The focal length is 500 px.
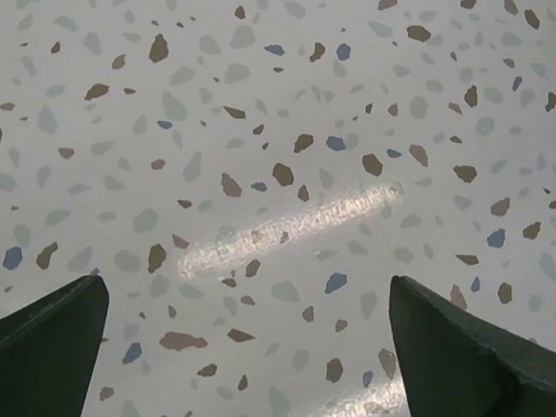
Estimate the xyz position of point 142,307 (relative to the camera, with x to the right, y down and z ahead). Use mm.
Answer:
(-92, 67, 337)

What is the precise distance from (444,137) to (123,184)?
0.832 feet

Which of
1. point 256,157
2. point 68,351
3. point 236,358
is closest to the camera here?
point 68,351

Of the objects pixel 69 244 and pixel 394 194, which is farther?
pixel 394 194

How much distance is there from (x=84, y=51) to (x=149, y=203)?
0.427ft

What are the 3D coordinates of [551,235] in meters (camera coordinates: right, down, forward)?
(0.218, 0.021, 0.396)

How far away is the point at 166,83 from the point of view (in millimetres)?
378

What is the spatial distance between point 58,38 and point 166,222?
167 millimetres

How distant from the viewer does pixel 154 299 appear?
34.0 cm

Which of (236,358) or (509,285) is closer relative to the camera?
(236,358)

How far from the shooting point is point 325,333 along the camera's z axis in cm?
35.1

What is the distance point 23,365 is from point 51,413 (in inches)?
0.75

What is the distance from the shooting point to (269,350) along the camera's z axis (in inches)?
13.50

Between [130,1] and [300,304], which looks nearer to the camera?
[300,304]

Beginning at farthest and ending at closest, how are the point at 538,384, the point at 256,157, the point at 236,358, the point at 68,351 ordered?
the point at 256,157 > the point at 236,358 > the point at 68,351 > the point at 538,384

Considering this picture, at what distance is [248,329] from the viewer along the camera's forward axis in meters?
0.344

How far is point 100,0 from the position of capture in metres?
0.387

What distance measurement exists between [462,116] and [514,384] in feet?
1.208

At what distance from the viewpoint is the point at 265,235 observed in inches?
14.23

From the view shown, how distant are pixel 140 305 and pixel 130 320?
0.47 inches

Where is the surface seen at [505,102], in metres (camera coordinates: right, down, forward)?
(0.193, -0.090, 0.419)

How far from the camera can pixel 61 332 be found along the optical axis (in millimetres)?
114

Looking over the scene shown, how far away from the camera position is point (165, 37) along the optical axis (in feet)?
1.271
